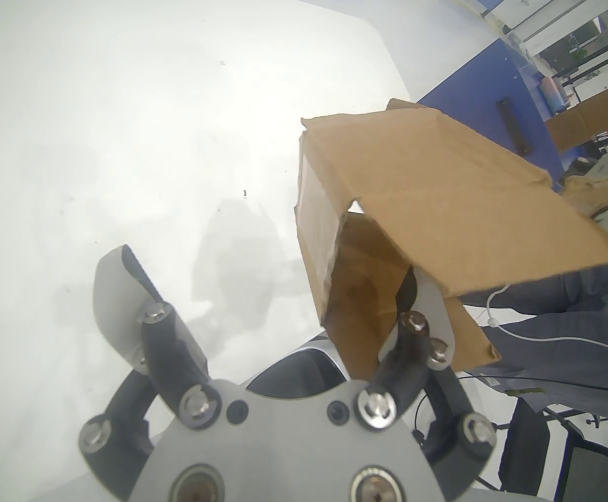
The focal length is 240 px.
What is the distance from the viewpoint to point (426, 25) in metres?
2.512

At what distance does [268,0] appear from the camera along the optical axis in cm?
41.3

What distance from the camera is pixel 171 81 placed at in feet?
0.946

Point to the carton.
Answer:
[429,199]

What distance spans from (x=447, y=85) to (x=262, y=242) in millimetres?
666

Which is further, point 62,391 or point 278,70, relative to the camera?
point 278,70

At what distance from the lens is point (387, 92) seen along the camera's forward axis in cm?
54.2

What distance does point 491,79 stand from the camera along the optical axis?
1.752 feet

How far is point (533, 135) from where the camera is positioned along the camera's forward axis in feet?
1.674

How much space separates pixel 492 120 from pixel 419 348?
0.710 m

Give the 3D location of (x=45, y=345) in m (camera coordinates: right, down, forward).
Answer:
(-0.225, 0.083, 0.181)

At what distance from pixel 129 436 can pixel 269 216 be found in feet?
0.906

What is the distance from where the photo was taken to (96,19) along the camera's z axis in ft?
0.824

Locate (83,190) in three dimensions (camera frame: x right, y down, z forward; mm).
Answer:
(-223, -61, 218)

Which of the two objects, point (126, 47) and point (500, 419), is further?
point (500, 419)

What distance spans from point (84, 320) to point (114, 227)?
0.093 metres

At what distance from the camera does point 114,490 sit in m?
0.051
